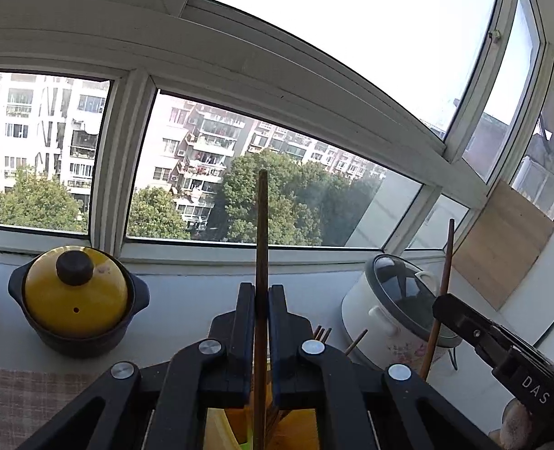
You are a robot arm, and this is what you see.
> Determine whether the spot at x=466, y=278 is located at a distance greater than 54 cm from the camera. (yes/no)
yes
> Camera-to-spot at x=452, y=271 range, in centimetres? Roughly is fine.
As far as I can tell, the spot at x=452, y=271 is 127 cm from the camera.
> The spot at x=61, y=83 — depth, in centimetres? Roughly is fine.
The range from the camera to the spot at x=61, y=83 is 27 cm.
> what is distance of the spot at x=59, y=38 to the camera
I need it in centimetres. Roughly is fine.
The camera depth at the spot at x=59, y=38 is 20 cm.
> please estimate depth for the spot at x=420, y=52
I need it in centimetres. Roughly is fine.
The spot at x=420, y=52 lies at roughly 53 cm from the camera.
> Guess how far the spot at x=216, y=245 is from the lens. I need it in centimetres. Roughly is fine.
The distance from the camera to the spot at x=216, y=245 is 59 cm.
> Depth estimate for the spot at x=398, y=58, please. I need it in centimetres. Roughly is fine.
The spot at x=398, y=58 appears at a camera distance of 52 cm.
